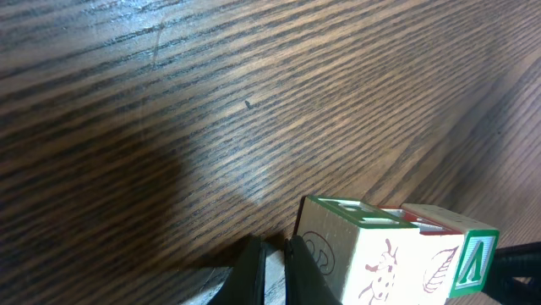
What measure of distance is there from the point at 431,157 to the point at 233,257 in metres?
0.109

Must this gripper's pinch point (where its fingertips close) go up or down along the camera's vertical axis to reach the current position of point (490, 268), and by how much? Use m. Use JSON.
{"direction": "down", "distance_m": 0.022}

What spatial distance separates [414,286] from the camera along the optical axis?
3.73 inches

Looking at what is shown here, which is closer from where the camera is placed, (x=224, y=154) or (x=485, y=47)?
(x=224, y=154)

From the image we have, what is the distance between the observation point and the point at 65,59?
6.3 centimetres

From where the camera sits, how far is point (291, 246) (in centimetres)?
8.4

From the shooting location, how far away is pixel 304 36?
9.1 centimetres

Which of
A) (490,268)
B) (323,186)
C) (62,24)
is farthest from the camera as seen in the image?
(490,268)

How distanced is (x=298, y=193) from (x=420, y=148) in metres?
0.071

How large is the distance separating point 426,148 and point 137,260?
0.132 metres

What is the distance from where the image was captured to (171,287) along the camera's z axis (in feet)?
0.281

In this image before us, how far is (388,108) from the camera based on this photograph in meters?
0.116

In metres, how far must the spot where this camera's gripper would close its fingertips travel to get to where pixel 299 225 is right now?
0.015

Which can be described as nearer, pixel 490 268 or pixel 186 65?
pixel 186 65

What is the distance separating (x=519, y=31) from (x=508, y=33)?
1.2cm

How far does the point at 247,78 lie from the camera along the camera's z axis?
0.084m

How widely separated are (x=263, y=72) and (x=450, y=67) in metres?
0.100

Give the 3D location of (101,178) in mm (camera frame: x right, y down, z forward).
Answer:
(-44, 6, 71)

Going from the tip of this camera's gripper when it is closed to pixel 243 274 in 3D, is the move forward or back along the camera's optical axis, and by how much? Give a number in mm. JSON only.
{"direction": "back", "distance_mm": 28}

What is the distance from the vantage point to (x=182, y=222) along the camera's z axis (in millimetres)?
83

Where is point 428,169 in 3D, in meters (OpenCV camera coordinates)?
(0.080, 0.008, 0.138)

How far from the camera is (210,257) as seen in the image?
0.295 ft

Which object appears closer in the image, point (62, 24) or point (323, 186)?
point (62, 24)

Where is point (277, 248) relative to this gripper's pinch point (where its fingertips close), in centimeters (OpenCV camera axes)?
(0.3, 0.2, 0.7)

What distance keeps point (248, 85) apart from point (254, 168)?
0.087ft

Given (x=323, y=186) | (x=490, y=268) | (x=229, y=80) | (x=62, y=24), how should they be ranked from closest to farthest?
(x=62, y=24) → (x=229, y=80) → (x=323, y=186) → (x=490, y=268)

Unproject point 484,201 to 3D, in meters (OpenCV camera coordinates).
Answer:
(0.137, 0.031, 0.174)
